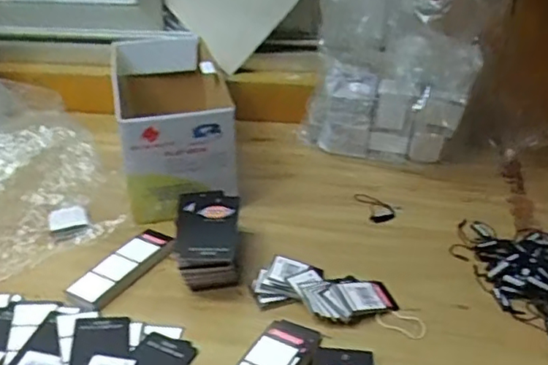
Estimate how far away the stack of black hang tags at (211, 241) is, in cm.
60.4
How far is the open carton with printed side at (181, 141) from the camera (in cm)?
77.2
